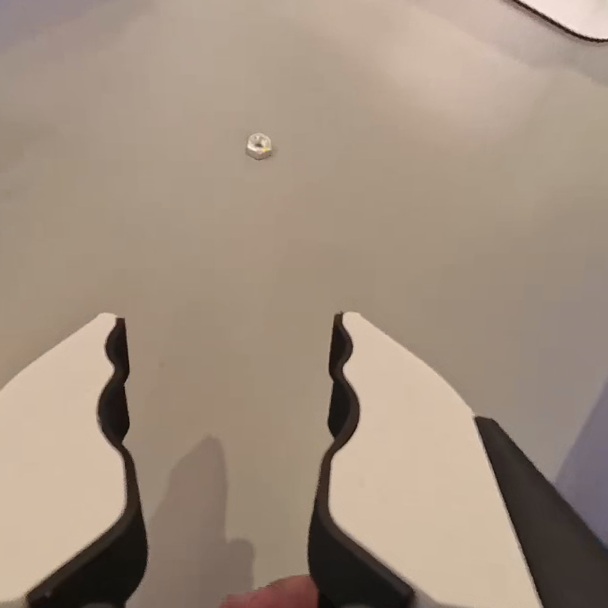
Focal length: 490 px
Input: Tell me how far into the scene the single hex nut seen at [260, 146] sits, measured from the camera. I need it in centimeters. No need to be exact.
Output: approximately 29 centimeters
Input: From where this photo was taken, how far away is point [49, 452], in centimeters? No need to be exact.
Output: approximately 7 centimeters
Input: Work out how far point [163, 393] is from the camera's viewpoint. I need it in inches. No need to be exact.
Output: approximately 8 inches
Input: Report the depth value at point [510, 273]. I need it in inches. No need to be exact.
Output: approximately 11 inches
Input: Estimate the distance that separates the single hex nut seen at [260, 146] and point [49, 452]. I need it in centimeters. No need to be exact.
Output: approximately 24 centimeters
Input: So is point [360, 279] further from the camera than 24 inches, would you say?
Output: no
